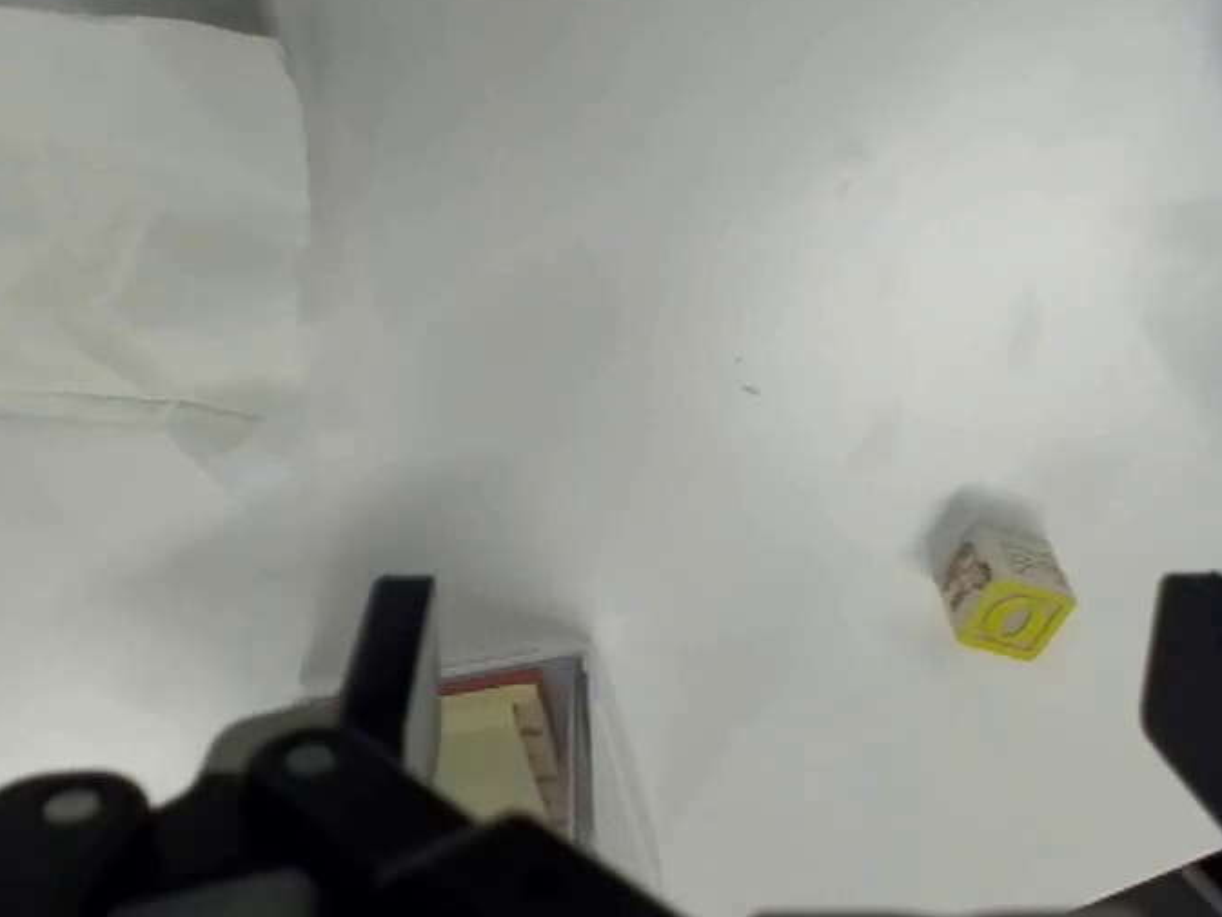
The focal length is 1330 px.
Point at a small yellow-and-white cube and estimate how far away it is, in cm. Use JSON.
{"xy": [1006, 589], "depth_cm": 44.0}
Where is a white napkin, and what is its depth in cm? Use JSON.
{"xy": [78, 144], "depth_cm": 37.7}
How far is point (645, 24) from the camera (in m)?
0.363
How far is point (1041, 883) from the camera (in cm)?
58.6
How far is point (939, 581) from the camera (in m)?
0.476
